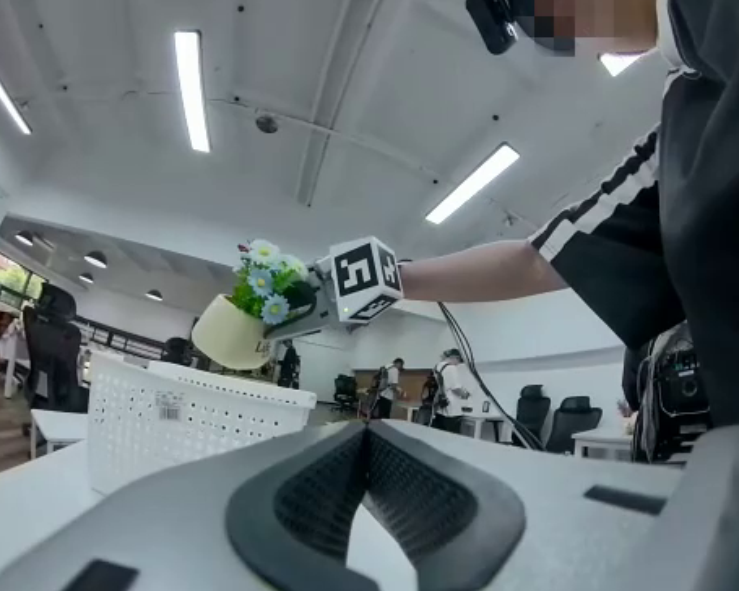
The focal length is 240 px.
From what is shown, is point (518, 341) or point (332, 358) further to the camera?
point (332, 358)

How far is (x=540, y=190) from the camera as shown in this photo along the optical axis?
8.240 ft

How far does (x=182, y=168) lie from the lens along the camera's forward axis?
9.565ft

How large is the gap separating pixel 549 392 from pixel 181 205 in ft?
17.396

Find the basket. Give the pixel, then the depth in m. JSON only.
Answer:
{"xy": [181, 414], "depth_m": 0.239}

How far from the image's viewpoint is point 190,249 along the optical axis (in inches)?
109.56

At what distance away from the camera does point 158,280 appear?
17.092ft

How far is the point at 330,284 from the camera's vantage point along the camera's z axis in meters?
0.316

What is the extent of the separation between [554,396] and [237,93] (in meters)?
4.859

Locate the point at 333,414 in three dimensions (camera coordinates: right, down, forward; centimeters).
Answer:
(-81.2, 272.3, 517.7)

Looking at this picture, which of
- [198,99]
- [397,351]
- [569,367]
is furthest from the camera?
[397,351]

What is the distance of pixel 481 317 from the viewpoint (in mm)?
3490

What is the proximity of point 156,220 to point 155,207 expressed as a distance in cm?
22.9

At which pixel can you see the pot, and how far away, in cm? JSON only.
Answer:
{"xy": [228, 332], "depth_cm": 29.2}

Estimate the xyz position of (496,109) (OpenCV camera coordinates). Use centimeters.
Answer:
(119.1, -176.1, 184.6)

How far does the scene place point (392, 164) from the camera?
2.706 m

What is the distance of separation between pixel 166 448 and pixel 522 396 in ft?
10.712

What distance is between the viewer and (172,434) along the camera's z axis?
0.760 ft

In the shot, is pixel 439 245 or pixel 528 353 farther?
pixel 439 245
